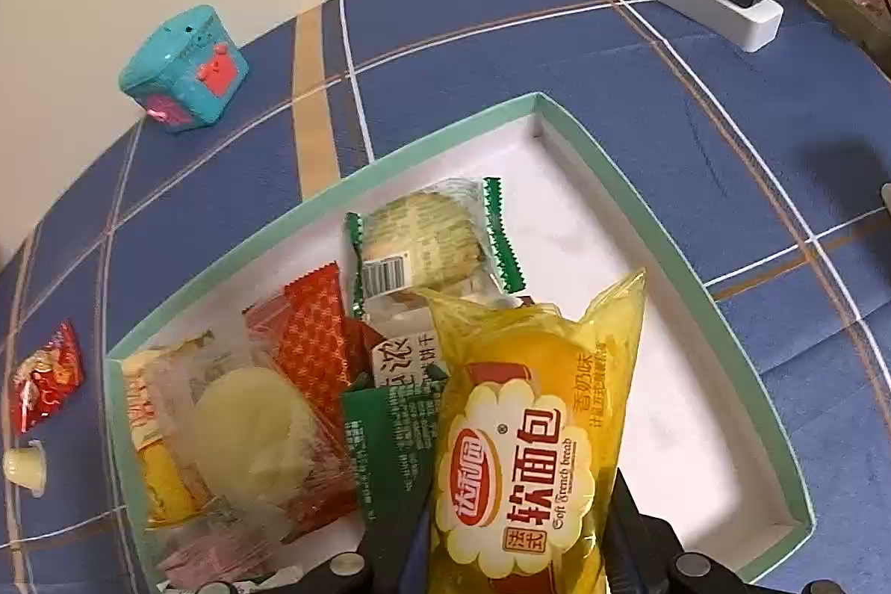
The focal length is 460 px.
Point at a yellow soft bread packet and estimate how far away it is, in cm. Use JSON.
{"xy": [532, 412], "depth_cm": 9.4}
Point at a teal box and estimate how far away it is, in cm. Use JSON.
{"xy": [184, 75], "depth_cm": 22.1}
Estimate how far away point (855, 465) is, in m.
0.163
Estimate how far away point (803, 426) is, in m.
0.171
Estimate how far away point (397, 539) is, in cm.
8.5
